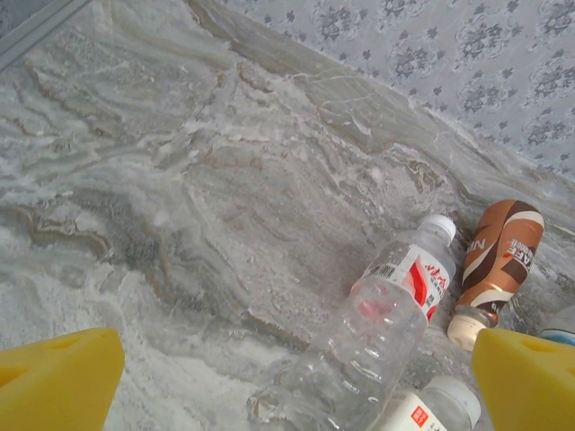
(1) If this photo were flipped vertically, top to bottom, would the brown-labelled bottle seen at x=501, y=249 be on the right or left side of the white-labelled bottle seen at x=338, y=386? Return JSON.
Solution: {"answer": "right"}
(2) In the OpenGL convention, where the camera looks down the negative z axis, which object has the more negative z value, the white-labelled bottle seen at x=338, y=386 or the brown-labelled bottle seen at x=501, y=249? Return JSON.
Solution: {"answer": "the brown-labelled bottle"}
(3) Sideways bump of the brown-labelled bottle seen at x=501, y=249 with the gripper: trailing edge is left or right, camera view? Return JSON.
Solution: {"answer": "left"}
